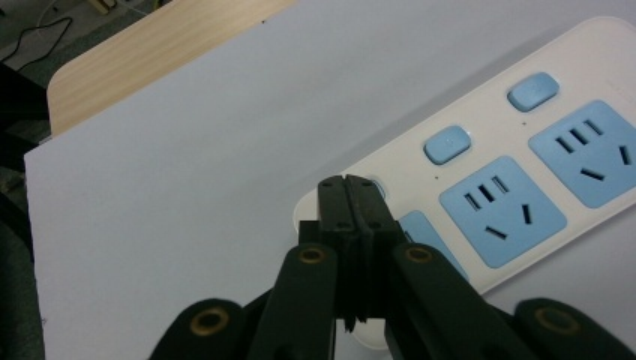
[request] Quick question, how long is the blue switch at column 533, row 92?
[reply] 1.9cm
